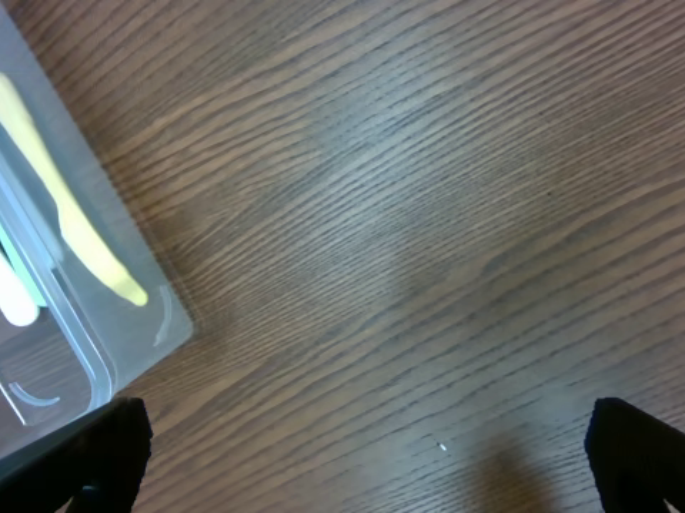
[INFO] the yellow utensil at x=84, y=241 depth (centimetres): 28.8
[INFO] the yellow utensil at x=84, y=241 lateral position vs fingertips (centimetres): 17.4 to the left
